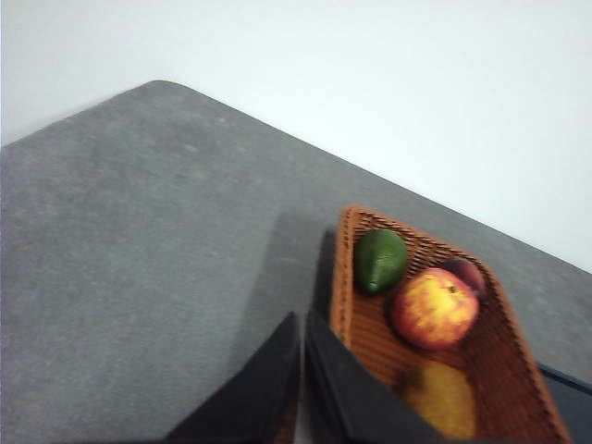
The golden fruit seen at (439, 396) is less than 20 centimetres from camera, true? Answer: no
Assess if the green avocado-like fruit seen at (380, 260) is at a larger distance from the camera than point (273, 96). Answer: no
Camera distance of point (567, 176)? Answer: 72.9 centimetres
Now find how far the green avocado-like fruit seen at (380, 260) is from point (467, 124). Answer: 40.1 centimetres
